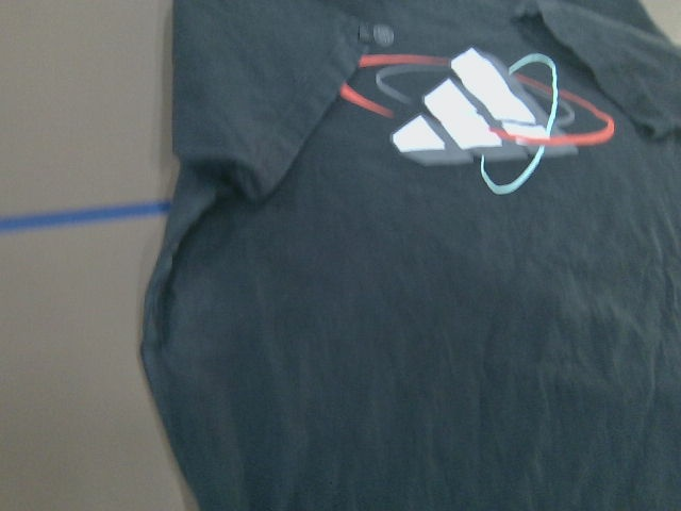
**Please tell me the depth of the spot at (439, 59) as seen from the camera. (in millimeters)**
418 mm.

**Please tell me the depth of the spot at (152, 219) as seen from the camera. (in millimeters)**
305 mm.

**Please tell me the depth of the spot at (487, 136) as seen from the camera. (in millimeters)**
393 mm.

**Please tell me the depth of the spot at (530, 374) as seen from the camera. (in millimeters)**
323 mm.

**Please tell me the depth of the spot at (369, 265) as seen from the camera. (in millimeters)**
324 mm.

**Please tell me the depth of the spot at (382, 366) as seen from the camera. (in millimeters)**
302 mm.

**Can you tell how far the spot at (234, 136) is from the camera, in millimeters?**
332 mm.

